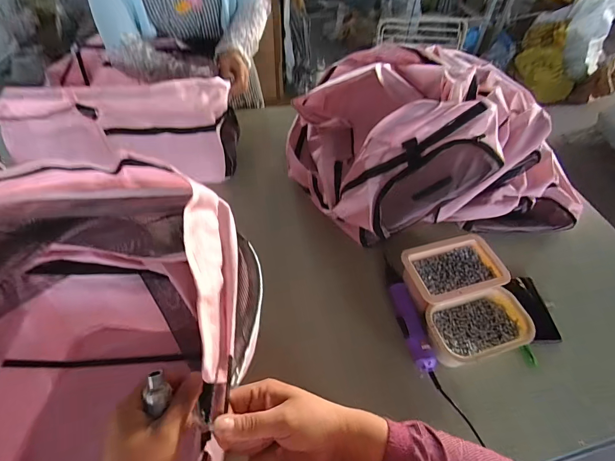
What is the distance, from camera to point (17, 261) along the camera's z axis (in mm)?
454

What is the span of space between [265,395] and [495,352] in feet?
1.711

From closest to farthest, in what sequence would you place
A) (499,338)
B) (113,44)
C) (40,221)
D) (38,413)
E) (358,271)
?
(40,221)
(38,413)
(499,338)
(358,271)
(113,44)

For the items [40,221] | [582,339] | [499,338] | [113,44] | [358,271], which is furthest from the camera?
[582,339]

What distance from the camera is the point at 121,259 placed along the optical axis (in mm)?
479

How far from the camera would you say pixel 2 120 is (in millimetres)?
796

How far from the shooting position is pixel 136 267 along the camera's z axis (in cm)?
48.4

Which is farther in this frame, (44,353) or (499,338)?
(499,338)

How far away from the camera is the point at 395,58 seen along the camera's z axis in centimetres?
99.8

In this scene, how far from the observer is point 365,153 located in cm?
71.9

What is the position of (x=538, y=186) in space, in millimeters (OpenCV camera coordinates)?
(634, -119, 884)

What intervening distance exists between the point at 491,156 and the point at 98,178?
67.6 centimetres

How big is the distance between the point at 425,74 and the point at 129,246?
80.7cm

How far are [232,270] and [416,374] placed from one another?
1.485 ft

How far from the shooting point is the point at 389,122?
2.365 feet

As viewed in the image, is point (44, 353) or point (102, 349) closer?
point (44, 353)

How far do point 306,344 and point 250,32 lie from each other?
0.868 m

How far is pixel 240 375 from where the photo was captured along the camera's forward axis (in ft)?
1.168

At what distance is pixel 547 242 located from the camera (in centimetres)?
102.0

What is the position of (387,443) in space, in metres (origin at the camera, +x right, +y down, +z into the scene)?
(0.077, 0.204, 0.306)

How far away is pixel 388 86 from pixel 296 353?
28.27 inches

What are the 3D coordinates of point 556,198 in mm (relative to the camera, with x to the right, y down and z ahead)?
(689, -87, 891)

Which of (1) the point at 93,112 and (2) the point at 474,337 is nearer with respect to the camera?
(2) the point at 474,337
